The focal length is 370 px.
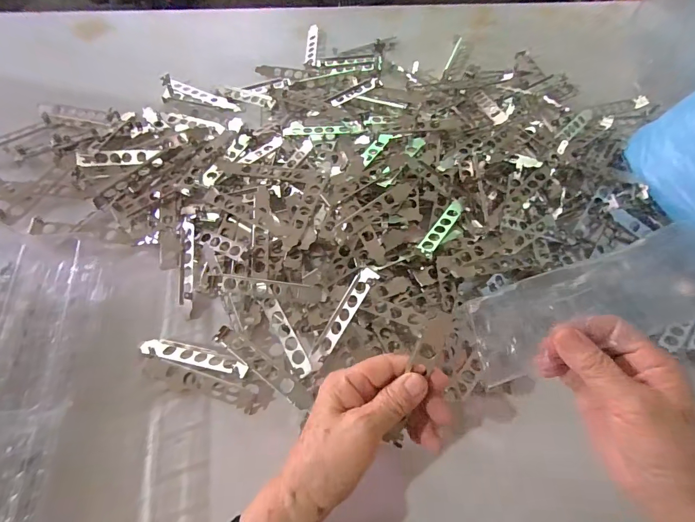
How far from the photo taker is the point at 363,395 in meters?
0.287

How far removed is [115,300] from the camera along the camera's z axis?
1.284 feet

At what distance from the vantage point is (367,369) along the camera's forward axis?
29.1cm

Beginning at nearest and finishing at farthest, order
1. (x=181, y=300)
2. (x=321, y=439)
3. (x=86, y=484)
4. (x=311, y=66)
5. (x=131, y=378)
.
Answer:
(x=321, y=439)
(x=86, y=484)
(x=131, y=378)
(x=181, y=300)
(x=311, y=66)

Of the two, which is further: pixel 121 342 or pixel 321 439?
pixel 121 342

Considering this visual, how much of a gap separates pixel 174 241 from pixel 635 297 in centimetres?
53.3

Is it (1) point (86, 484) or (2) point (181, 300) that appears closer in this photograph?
(1) point (86, 484)

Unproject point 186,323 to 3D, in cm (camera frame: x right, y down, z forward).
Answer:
(-17.2, 6.6, 39.8)

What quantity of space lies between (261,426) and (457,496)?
0.191 m

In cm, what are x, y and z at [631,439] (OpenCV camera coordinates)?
(18.7, 11.7, 24.4)

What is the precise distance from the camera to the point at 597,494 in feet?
1.037

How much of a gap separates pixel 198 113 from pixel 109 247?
0.260m

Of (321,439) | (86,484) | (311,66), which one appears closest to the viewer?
(321,439)

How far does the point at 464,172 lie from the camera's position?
0.474 m

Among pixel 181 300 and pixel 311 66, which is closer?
pixel 181 300

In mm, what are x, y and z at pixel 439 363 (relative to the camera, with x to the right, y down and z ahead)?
(90, 101, 368)

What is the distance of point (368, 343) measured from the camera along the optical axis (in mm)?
392

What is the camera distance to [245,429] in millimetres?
351

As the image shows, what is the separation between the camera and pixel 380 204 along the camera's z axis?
1.406 ft

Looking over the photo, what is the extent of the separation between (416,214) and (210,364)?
276 mm

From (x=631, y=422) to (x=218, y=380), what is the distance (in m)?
0.334

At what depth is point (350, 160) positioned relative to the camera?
448 mm

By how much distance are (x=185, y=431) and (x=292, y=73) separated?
1.747 ft
